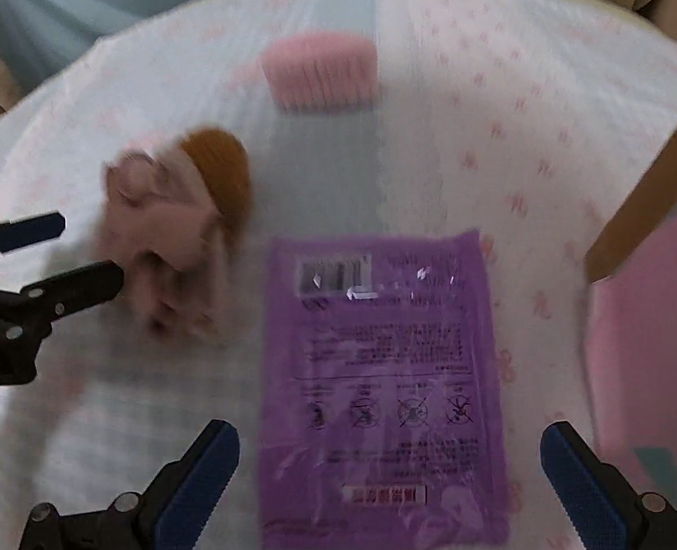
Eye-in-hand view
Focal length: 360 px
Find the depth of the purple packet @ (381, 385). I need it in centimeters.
14.4 centimeters
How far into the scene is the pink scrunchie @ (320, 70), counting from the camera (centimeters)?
20.6 centimeters
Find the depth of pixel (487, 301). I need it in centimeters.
15.5 centimeters
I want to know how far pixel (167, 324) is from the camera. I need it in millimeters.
167 millimeters
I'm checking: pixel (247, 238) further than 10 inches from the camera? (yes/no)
no
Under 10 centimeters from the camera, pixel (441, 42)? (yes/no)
no
